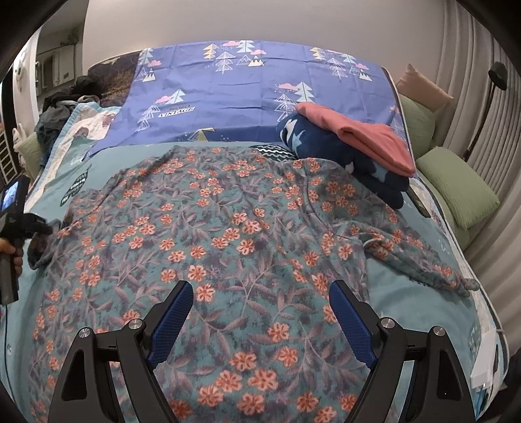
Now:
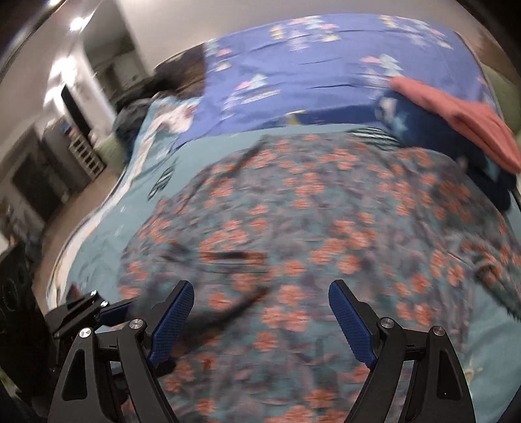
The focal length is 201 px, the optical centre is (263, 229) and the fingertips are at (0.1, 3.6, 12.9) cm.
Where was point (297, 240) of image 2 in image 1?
[200, 230]
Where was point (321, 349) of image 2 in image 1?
[231, 315]
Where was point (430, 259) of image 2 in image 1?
[321, 241]
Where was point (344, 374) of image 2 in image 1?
[257, 335]
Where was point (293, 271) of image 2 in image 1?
[198, 254]
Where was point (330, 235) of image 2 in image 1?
[229, 225]
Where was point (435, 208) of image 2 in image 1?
[321, 203]
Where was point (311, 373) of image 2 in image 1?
[227, 338]
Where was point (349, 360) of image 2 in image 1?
[260, 322]
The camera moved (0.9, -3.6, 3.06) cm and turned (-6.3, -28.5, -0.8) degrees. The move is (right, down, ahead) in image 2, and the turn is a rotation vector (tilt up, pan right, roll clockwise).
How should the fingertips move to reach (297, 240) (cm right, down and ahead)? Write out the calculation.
Same point in image 1: (200, 230)
Lens distortion: small
Without the rotation = (200, 230) rotated by (6.3, 28.5, 0.8) degrees = (303, 207)
Shift in y = 207 − 240 = -33 px
Pixels from centre = 207 − 229 = -22 px
Depth = (focal length × move down − pixels from centre × move ahead) ÷ shift = (201 × (-3.6) − (-22) × 3.06) ÷ (-33) = (-723.6 − (-67.32)) ÷ (-33) = -656.28 ÷ (-33) = 19.9 cm
Right of the camera = (x − centre x) × depth ÷ focal length = (297 − 263) × 19.9 ÷ 201 = 3.4 cm
Down from the camera = (y − centre y) × depth ÷ focal length = (240 − 229) × 19.9 ÷ 201 = 1.1 cm
Offset = (right, down, depth) − fingertips = (3.4, 1.1, 19.9) − (0.1, 3.6, 12.9) = (3.3, -2.5, 7.0) cm
Between the fingers? no
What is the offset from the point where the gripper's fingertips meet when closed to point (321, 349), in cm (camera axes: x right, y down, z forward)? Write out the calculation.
Same point in image 1: (231, 315)
Lens distortion: too large to triangulate
Estimated depth ≈ 12.9 cm
Right of the camera ≈ 4.4 cm
Down from the camera ≈ 9.2 cm
Offset = (right, down, depth) − fingertips = (4.4, 9.2, 12.9) − (0.1, 3.6, 12.9) = (4.3, 5.6, 0.0) cm
Between the fingers? no
